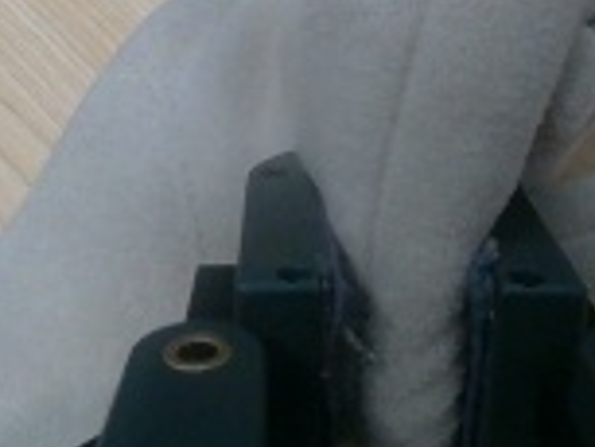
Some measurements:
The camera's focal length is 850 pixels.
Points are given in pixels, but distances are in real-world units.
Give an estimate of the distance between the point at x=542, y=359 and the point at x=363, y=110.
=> ~29 millimeters
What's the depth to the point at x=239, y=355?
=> ~71 millimeters
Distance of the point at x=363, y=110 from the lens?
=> ~83 millimeters
